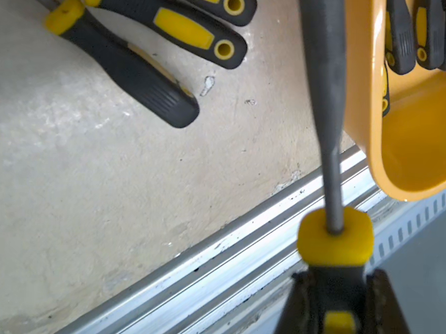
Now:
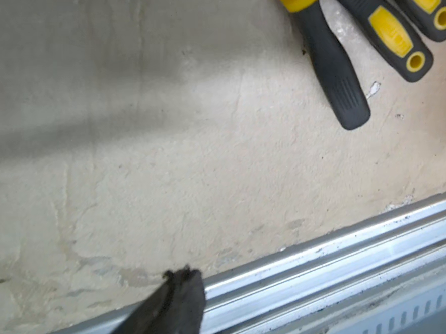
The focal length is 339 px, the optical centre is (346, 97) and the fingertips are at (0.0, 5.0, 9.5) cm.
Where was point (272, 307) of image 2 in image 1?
[190, 311]
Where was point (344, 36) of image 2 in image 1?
[150, 43]
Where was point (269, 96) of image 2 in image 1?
[92, 117]
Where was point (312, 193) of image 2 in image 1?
[186, 195]
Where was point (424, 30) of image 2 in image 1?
[225, 19]
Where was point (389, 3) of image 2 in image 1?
[177, 1]
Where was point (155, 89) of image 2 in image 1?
out of view
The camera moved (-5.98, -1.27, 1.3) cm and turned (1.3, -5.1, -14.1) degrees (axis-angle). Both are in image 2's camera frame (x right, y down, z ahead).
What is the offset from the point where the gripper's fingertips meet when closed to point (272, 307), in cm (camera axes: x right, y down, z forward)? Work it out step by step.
Match in image 1: (190, 311)
Lens distortion: small
Corrected for the turn = (190, 311) rotated by (-1.3, 5.1, 14.1) degrees = (177, 273)
Parallax in x = 177 - 272 = -95 px
Pixels from centre = 177 - 346 = -169 px
Depth = (focal length * move right - pixels from centre * move ahead) / parallax = (339 * (-5.98) - (-169) * 1.3) / (-95) = (-2027.22 - (-219.7)) / (-95) = -1807.52 / (-95) = 19.0 cm
Right of the camera ≈ -4.2 cm
Down from the camera ≈ 11.0 cm
From the fingertips = (right, down, depth) - fingertips = (-4.2, 11.0, 19.0) - (0.0, 5.0, 9.5) = (-4.2, 6.0, 9.5) cm
Would the fingertips close on that exact spot? no
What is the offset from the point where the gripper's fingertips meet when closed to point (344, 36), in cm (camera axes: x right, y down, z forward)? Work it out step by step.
Match in image 1: (150, 43)
Lens distortion: small
Corrected for the turn = (150, 43) rotated by (-1.3, 5.1, 14.1) degrees = (206, 13)
Parallax in x = 206 - 344 = -138 px
Pixels from centre = 206 - 346 = -140 px
Depth = (focal length * move right - pixels from centre * move ahead) / parallax = (339 * (-5.98) - (-140) * 1.3) / (-138) = (-2027.22 - (-182)) / (-138) = -1845.22 / (-138) = 13.4 cm
Right of the camera = (x - centre x) * depth / focal length = (344 - 346) * 13.4 / 339 = -0.1 cm
Down from the camera = (y - centre y) * depth / focal length = (36 - 97) * 13.4 / 339 = -2.4 cm
From the fingertips = (right, down, depth) - fingertips = (-0.1, -2.4, 13.4) - (0.0, 5.0, 9.5) = (-0.1, -7.4, 3.9) cm
Would the fingertips close on that exact spot? no
